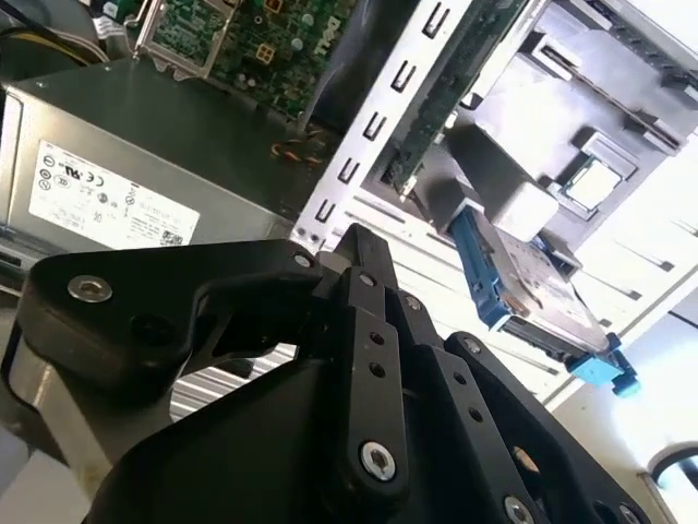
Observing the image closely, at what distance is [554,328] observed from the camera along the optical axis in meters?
0.260

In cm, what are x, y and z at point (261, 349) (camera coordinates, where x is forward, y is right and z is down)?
(10.8, -2.2, 2.2)

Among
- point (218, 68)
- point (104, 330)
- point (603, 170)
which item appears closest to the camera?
point (104, 330)

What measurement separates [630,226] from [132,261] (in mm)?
431

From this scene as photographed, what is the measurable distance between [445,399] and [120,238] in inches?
7.96

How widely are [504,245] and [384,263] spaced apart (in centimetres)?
21.6

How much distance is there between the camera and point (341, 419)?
6.7 cm

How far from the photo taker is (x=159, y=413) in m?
0.069

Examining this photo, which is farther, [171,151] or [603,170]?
[603,170]

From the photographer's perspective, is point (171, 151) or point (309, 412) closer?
point (309, 412)

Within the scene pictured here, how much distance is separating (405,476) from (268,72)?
310 mm

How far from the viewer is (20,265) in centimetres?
22.4

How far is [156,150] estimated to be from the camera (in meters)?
0.207

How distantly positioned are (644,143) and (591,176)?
46 millimetres

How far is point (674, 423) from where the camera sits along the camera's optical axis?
177.6cm

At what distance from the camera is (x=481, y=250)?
0.972ft

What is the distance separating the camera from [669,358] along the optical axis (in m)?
1.584

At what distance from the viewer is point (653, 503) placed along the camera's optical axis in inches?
82.50

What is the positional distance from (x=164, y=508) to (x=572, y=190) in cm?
37.5

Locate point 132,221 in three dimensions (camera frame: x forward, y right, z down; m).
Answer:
(0.220, -0.111, -0.021)

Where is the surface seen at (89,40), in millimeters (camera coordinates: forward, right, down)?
(311, -188, -161)

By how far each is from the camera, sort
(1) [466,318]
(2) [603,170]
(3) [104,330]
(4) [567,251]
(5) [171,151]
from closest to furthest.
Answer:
(3) [104,330] < (5) [171,151] < (2) [603,170] < (4) [567,251] < (1) [466,318]

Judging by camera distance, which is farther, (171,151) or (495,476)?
(171,151)
